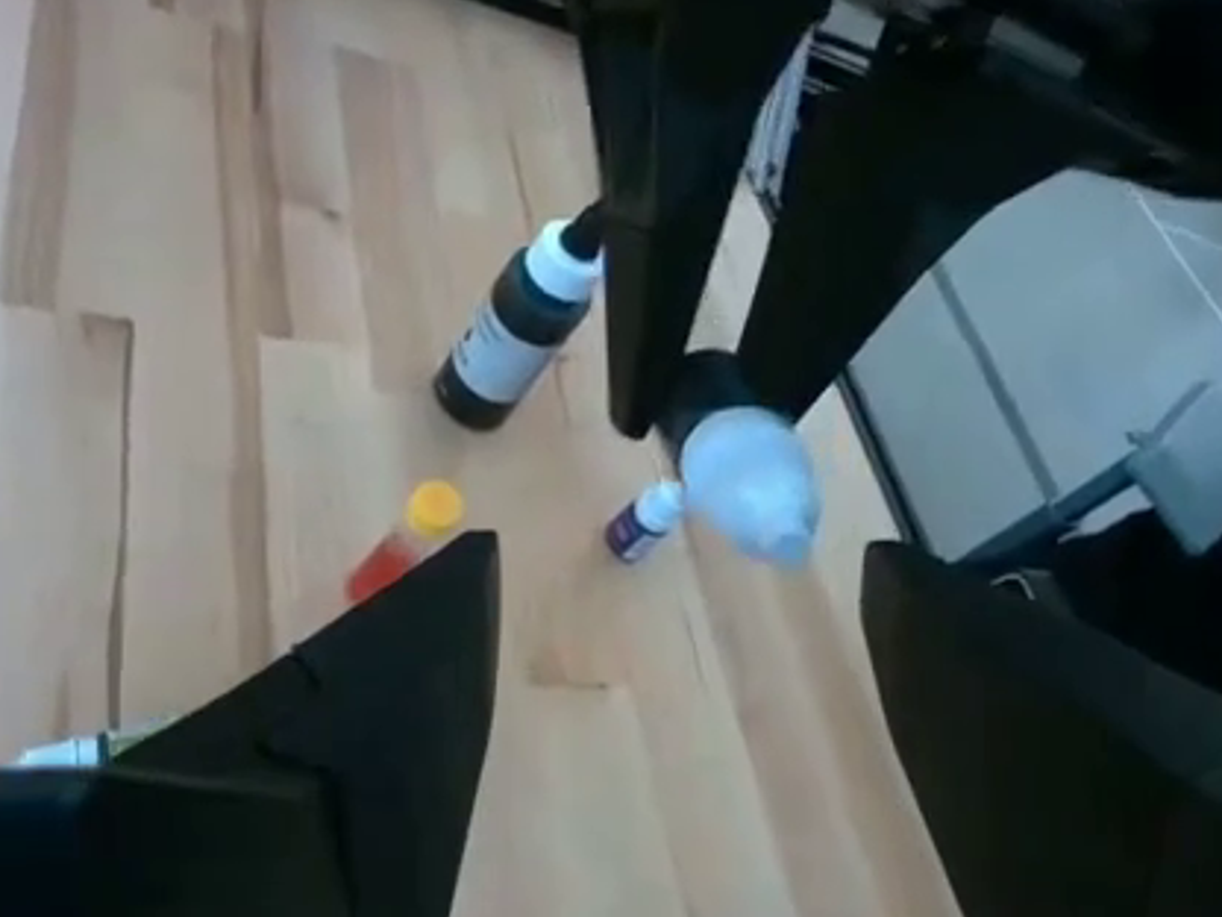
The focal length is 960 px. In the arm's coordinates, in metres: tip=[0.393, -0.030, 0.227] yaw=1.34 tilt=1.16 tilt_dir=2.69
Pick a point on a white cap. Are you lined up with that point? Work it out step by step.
White cap: at (744, 483)
Spot straight below the gripper: below the image
Gap right in the image ≈ 0.008 m
Gap up in the image ≈ 0.014 m
Image right, in the arm's axes = (cos(yaw), sin(yaw)) = (cos(1.34), sin(1.34)) = (0.229, 0.973)
Image up, in the arm's axes = (-sin(yaw), cos(yaw)) = (-0.973, 0.229)
Move = gap right · image right + gap up · image up = 0.008 · (0.229, 0.973) + 0.014 · (-0.973, 0.229) = (-0.012, 0.011) m
Target = tip + move = (0.393, -0.030) + (-0.012, 0.011) = (0.381, -0.019) m
Distance to move = √((-0.012)² + 0.011²) = 0.016 m
Lined up (within 0.02 m)? 0.016 < 0.02, so yes
